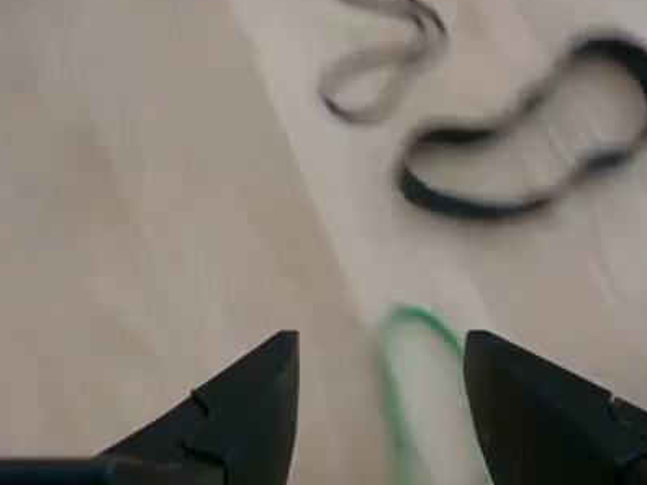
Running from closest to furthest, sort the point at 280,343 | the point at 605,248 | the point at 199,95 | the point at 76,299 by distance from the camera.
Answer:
the point at 280,343, the point at 76,299, the point at 605,248, the point at 199,95

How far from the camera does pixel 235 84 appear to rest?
243 mm

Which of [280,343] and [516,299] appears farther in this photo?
[516,299]

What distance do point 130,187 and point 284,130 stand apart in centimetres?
6.9

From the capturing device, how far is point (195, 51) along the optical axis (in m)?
0.25

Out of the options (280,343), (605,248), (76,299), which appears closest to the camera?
(280,343)

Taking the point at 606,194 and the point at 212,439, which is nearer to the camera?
the point at 212,439

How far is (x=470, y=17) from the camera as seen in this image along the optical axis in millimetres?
270

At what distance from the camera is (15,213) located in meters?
0.21

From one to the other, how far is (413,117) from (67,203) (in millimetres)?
150

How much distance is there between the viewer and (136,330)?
7.48 inches

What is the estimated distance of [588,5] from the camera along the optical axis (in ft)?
0.91

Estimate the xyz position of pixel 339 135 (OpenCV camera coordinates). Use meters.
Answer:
(0.007, -0.047, 0.233)

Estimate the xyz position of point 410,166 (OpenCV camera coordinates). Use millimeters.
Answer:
(37, -32, 226)

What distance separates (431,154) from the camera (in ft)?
0.76

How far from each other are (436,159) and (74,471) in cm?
21.2

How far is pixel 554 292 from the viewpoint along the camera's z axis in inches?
8.06

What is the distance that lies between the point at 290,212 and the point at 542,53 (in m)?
0.15

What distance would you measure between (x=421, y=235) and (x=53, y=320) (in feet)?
0.47

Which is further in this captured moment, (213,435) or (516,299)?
(516,299)

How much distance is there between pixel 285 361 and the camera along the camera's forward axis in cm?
8.9

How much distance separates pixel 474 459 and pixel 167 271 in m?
0.13

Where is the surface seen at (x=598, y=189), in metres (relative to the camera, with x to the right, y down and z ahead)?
(0.119, -0.023, 0.227)
